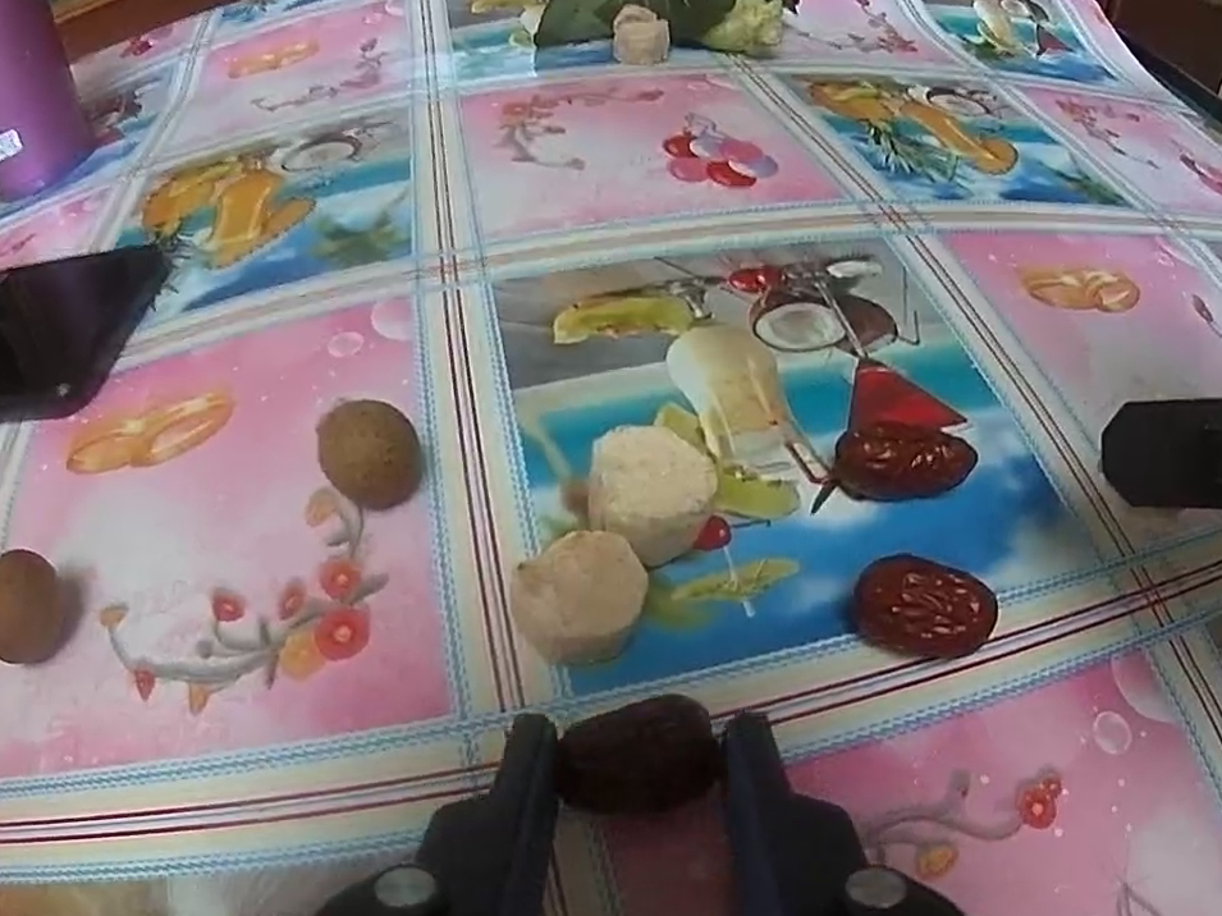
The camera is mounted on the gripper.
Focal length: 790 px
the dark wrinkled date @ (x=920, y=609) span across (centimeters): 1.8
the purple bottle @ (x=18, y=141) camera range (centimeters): 26.4
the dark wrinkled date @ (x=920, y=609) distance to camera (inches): 5.4
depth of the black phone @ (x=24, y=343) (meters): 0.195
